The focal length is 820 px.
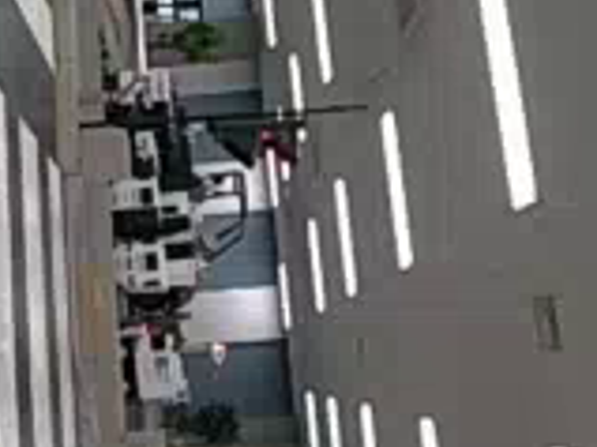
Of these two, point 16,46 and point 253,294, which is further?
point 253,294

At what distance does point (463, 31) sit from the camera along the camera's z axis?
5.05 m

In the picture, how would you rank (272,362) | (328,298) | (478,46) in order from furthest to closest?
1. (272,362)
2. (328,298)
3. (478,46)

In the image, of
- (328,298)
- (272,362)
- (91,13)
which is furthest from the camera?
(272,362)

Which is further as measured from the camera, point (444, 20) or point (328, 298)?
point (328, 298)

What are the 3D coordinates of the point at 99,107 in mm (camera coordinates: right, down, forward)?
(-1728, -1013, 6906)

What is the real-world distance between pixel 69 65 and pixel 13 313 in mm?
3001

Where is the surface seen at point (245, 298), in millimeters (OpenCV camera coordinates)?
(-990, 1339, 14664)

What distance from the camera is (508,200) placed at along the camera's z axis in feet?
15.12

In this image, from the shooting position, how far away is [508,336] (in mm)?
4754

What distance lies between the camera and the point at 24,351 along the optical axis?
4571 mm

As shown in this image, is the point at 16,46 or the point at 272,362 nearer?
the point at 16,46

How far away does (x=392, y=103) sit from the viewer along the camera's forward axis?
6742 mm

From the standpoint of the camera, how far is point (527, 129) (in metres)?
4.29

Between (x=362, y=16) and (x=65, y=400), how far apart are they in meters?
4.15

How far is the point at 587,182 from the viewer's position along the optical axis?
374.5 centimetres

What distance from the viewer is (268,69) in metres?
13.90

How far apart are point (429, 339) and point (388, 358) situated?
1323mm

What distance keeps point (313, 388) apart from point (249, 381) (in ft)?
8.07

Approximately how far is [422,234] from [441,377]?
1024 mm

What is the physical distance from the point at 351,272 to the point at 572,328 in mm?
4846

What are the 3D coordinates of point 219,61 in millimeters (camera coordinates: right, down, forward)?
(-1441, -2863, 14523)

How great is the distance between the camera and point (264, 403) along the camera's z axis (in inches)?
563.05
